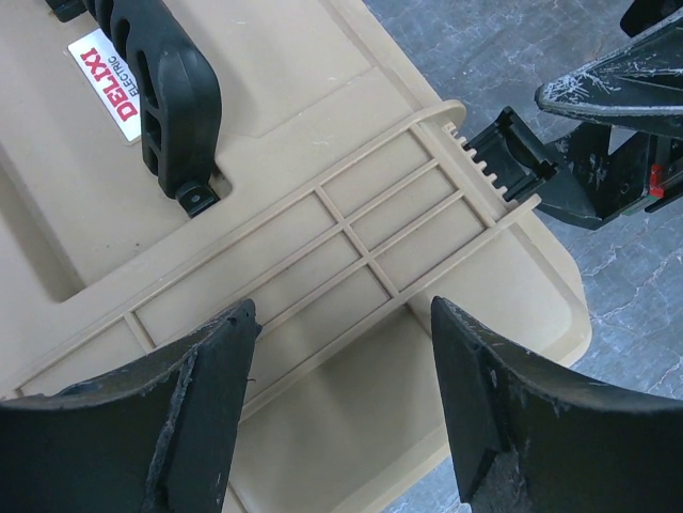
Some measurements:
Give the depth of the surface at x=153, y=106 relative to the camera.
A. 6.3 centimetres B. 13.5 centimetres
B
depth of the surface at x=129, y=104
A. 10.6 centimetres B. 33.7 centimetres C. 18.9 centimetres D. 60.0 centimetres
C
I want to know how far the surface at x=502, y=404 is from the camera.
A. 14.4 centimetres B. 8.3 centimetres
B
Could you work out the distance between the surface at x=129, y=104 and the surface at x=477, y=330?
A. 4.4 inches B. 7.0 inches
B
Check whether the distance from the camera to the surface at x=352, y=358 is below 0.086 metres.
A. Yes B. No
B
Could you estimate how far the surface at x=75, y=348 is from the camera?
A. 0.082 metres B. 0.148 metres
B
